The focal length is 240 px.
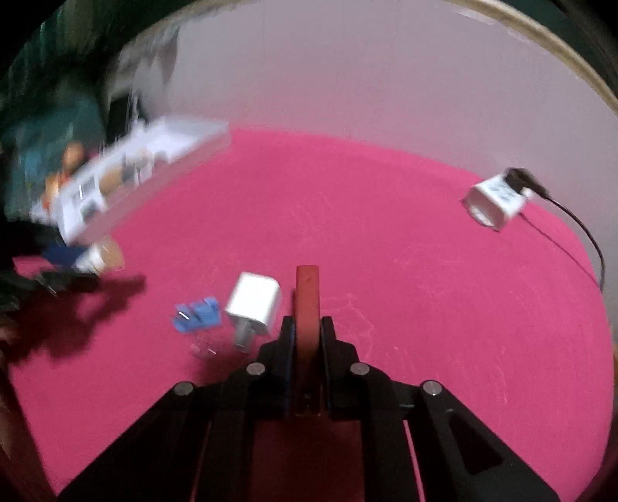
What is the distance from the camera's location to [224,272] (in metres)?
0.18

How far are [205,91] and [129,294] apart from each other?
40.1cm

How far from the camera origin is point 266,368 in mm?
78

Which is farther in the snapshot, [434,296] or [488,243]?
[488,243]

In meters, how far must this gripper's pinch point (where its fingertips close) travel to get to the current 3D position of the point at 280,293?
0.03

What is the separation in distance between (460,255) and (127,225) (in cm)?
36.0

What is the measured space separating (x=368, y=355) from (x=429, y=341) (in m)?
0.04

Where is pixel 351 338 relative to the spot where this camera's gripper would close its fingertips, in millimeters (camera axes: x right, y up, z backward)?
(27, -11, -11)

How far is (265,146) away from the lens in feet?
1.07

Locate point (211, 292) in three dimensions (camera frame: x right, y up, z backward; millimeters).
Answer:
(-70, -23, -165)

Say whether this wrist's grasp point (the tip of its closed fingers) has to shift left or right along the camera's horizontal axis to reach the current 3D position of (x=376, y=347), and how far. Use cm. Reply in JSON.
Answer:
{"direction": "right", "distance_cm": 4.2}

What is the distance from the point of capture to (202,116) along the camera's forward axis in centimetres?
38.9

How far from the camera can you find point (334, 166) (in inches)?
10.85

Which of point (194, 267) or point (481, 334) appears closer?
point (481, 334)

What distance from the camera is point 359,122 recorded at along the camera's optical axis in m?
0.30

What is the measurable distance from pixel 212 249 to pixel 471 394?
0.23 metres

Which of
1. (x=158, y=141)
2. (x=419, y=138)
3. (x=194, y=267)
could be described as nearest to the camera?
(x=194, y=267)

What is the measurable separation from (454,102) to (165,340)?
1.331ft

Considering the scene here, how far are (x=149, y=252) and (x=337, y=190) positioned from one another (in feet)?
0.66

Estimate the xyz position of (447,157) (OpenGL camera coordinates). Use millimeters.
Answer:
(206, 151, -277)

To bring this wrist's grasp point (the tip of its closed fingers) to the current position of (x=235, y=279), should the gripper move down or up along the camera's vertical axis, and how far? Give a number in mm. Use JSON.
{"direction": "up", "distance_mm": 23}

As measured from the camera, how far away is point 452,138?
0.25 meters

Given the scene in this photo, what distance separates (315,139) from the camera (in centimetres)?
33.9

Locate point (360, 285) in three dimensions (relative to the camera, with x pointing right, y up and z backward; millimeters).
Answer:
(38, -18, -165)

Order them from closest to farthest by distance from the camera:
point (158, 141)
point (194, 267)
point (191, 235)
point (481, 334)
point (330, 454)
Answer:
point (330, 454) < point (481, 334) < point (194, 267) < point (191, 235) < point (158, 141)

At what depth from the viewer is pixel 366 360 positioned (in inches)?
5.13

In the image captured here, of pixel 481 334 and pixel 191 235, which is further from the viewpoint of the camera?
pixel 191 235
